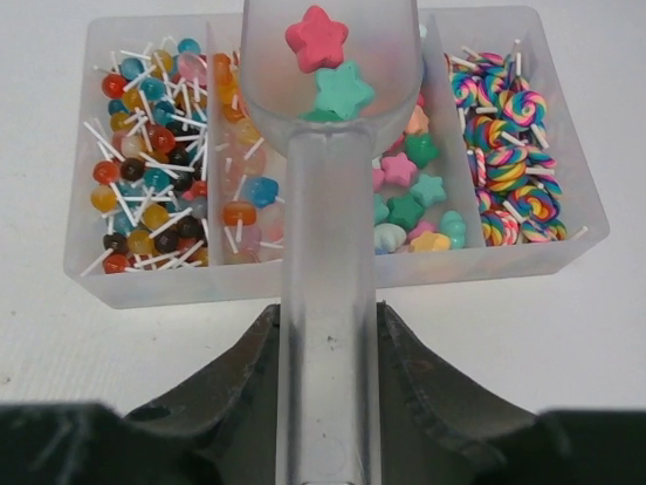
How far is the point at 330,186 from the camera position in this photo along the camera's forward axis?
0.464ft

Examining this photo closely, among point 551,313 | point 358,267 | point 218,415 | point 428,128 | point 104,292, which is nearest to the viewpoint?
point 218,415

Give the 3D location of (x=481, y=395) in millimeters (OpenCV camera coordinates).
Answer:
(26, 25, 82)

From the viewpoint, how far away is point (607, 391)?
0.296m

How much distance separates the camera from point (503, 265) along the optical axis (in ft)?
0.974

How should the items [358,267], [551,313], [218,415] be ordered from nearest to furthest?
[218,415] → [358,267] → [551,313]

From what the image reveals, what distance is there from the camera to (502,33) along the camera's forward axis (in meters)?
0.354

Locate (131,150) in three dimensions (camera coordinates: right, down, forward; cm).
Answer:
(-11.5, -5.5, 30.8)

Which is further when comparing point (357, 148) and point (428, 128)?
point (428, 128)

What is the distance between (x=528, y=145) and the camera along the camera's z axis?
0.328 meters

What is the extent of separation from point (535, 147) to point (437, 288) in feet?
0.374

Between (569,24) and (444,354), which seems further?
(569,24)

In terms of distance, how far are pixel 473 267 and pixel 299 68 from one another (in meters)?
0.189

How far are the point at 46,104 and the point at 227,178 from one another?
0.152 meters

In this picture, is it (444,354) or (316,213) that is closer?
(316,213)

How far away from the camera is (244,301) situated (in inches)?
12.20

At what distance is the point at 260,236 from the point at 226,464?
26.1 cm

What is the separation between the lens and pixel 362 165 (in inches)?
5.69

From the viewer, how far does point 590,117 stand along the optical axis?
0.371m

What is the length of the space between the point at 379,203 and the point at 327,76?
17.7 centimetres

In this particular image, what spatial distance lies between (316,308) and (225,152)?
21.4cm

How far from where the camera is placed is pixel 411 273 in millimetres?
297

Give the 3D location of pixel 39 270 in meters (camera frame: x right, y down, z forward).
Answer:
(-0.176, 0.017, 0.316)
